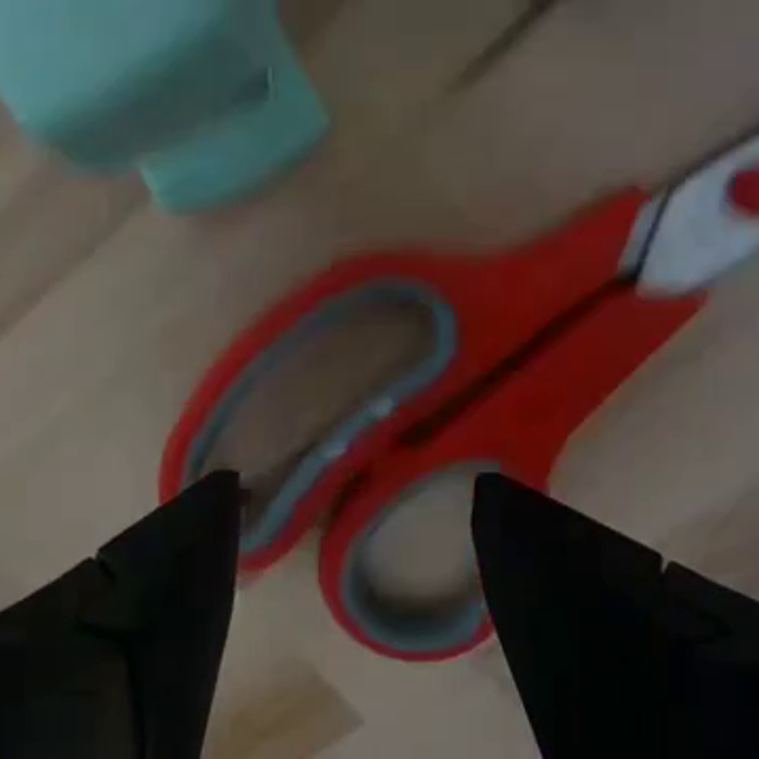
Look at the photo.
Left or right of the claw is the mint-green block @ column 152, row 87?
left
